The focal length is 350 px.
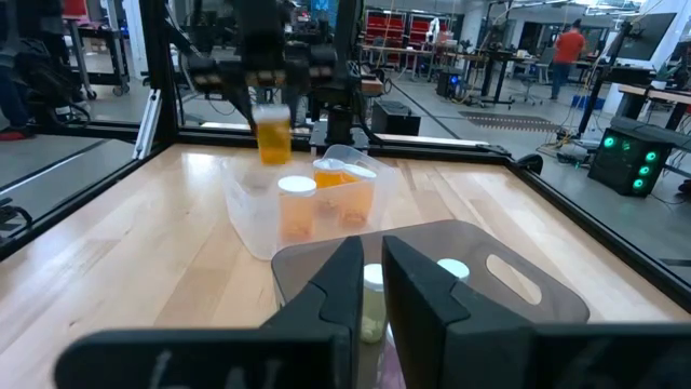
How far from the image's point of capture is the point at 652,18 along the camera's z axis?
2562 mm

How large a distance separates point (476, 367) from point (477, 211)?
0.536 meters

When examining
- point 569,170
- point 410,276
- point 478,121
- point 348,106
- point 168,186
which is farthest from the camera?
point 478,121

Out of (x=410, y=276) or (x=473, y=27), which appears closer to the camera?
(x=410, y=276)

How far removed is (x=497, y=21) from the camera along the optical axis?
4.214 metres

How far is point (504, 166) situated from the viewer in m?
0.757

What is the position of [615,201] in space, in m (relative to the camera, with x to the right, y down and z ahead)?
(1.977, 0.045, 2.523)

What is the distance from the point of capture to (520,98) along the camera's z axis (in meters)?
4.583

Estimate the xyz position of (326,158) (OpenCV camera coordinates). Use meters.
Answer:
(-0.027, -0.055, 0.518)

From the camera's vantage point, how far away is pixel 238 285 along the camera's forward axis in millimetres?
353

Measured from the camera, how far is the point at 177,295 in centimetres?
33.2

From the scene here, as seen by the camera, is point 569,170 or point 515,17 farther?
point 515,17

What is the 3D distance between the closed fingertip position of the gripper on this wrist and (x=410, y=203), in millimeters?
459

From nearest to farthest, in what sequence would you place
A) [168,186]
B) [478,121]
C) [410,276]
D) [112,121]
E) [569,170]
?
1. [410,276]
2. [168,186]
3. [112,121]
4. [569,170]
5. [478,121]

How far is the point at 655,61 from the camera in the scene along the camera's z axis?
99.92 inches

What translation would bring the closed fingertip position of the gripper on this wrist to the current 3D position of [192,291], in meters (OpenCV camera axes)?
(-0.159, 0.075, 0.231)

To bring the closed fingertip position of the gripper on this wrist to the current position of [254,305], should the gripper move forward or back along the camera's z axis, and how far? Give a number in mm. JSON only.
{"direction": "forward", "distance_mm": 221}

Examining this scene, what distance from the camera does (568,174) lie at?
9.805 ft

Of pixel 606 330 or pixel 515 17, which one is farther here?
pixel 515 17

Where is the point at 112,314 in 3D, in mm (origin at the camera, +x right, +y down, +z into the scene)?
(-205, 105, 305)

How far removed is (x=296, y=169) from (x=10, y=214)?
0.399 m

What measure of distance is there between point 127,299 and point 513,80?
17.241ft

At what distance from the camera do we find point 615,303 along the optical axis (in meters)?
0.372

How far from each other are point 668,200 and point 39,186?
358.5 cm

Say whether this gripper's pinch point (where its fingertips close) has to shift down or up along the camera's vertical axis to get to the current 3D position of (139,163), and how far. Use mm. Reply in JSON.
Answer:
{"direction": "up", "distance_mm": 74}

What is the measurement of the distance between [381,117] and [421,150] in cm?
188.0

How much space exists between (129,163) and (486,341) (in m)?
0.676
